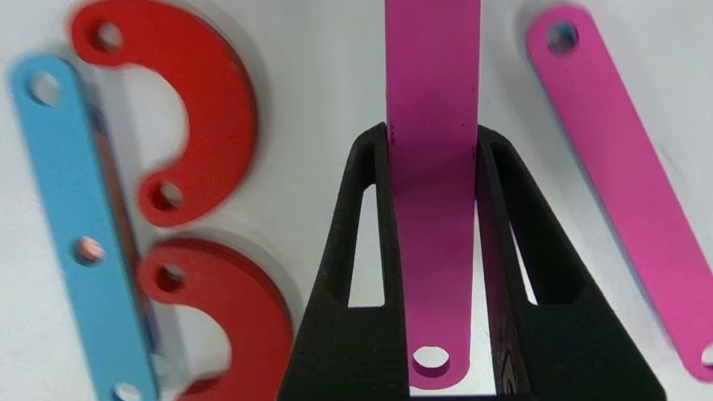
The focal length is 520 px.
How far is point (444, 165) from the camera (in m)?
0.121
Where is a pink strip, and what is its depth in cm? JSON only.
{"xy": [579, 77], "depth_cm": 14.9}
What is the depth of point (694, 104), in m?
0.158
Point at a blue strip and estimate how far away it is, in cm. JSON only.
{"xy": [53, 122], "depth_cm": 15.1}
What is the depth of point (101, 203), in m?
0.156
